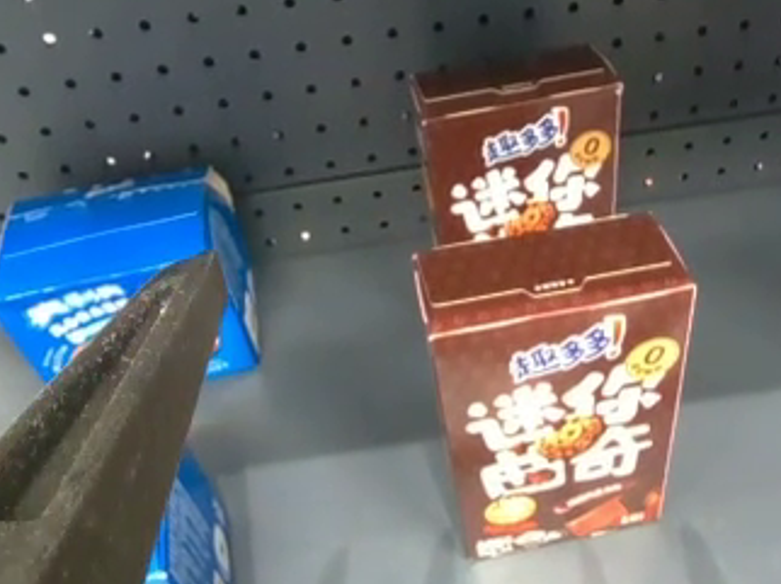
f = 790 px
the brown cookie boxes seen at (556, 379) width across: 9.6 centimetres.
